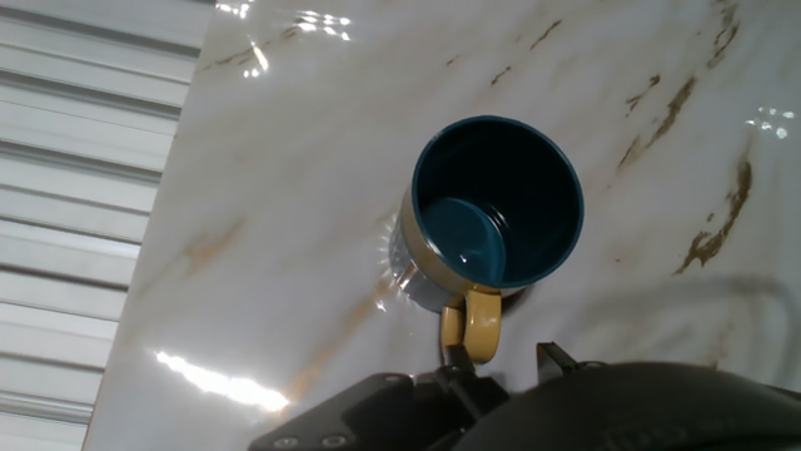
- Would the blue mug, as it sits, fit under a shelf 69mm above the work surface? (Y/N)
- N
